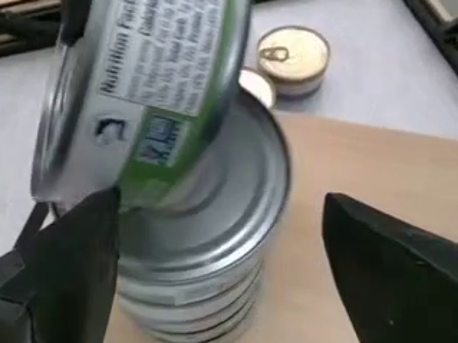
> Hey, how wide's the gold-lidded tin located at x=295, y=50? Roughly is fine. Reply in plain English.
About 79 millimetres, judging by the image.
